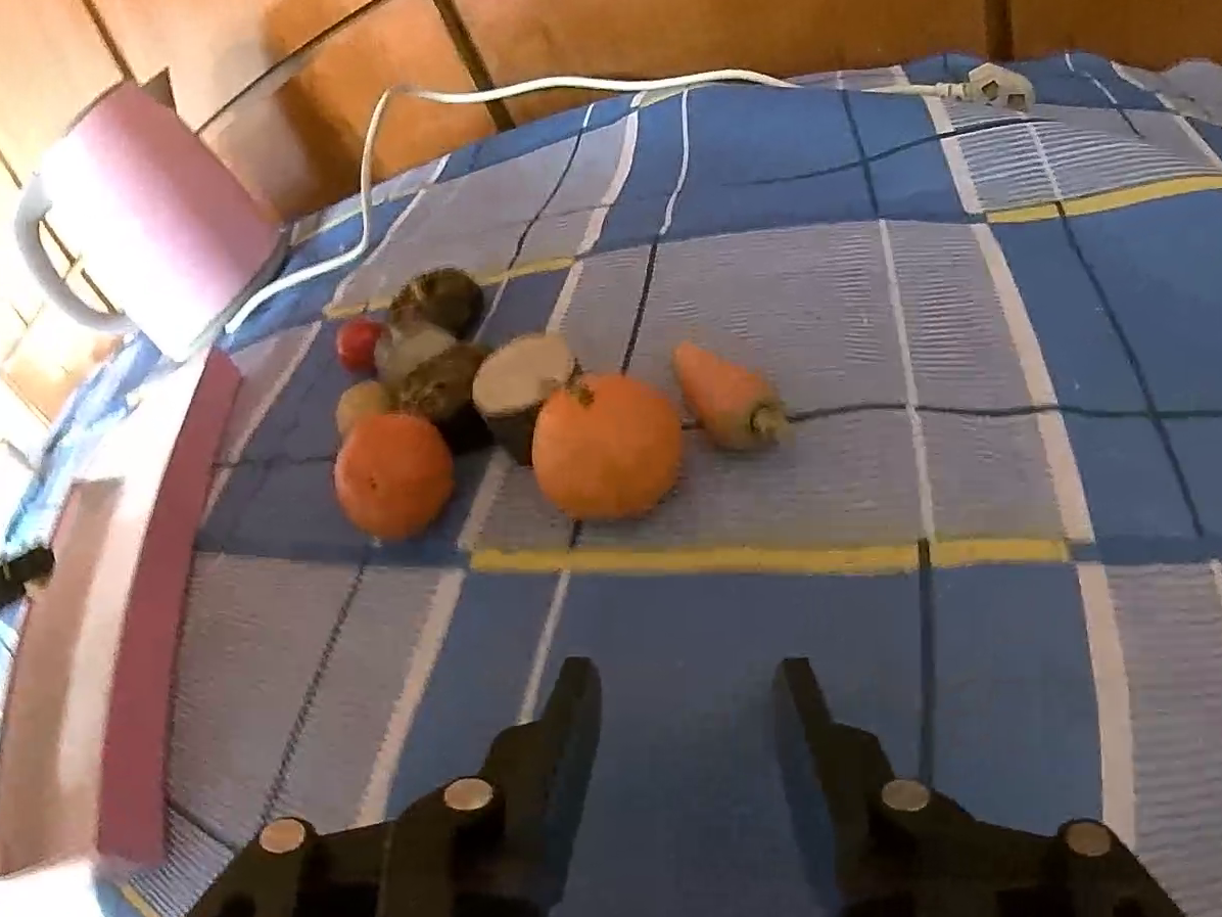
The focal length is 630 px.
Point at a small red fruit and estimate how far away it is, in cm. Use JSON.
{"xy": [358, 342], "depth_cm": 25.1}
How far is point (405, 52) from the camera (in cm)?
36.9
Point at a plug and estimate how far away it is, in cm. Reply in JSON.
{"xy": [993, 85], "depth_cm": 24.4}
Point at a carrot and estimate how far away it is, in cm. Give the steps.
Pixel: (727, 396)
Edges: (707, 440), (741, 365)
Size in pixels = sqrt((741 - 707)^2 + (440 - 365)^2) = 82 px
Physical size: about 2.3 cm
Depth = focal length * physical size / size in pixels = 630 * 2.3 / 82 = 17.7 cm
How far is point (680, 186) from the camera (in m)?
0.282
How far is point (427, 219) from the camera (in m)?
0.357
